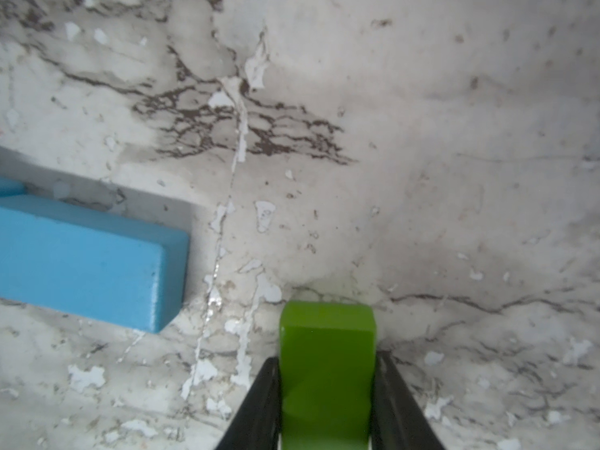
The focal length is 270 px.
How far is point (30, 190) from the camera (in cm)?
9.3
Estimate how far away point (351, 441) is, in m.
0.086
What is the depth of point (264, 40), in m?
0.081
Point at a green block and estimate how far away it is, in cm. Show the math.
Location: (327, 333)
Opposite edges: (281, 381), (372, 383)
Apparent span = √((372 − 281)² + (383 − 381)²) = 91 px
Real span ≈ 2.8 cm
Distance from the camera = focal length × real span / apparent span = 270 × 2.8 / 91 = 8.3 cm
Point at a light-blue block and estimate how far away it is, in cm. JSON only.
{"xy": [69, 259], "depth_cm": 8.2}
